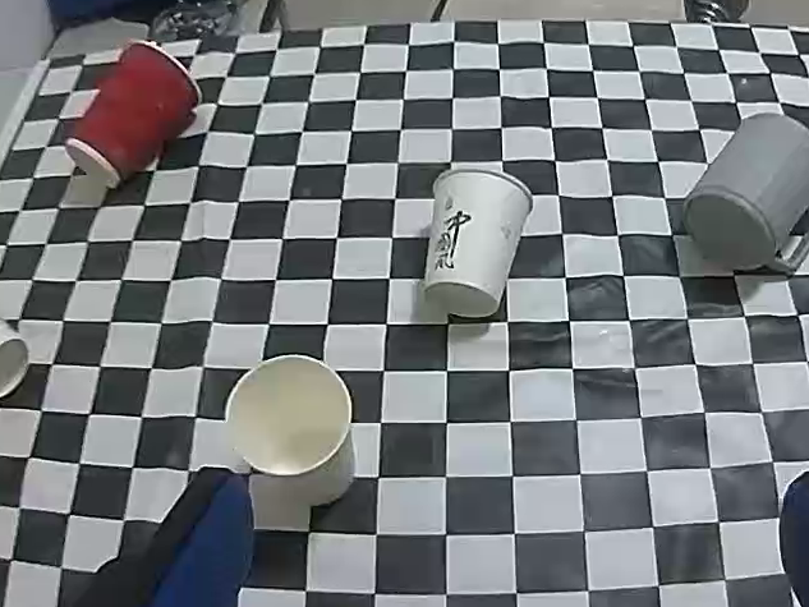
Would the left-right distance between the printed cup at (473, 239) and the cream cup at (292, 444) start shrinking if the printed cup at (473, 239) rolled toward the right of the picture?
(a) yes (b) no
(b) no
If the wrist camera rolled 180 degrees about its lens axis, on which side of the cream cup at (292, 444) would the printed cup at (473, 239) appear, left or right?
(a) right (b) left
(b) left
